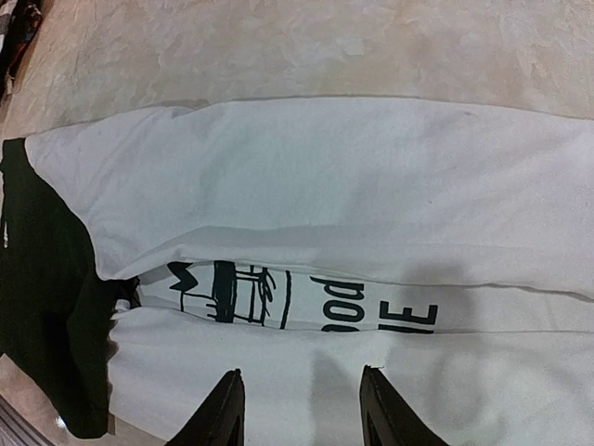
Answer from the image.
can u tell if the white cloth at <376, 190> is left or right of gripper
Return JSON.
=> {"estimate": "right"}
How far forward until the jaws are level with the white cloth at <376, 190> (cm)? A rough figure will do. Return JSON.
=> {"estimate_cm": 9}
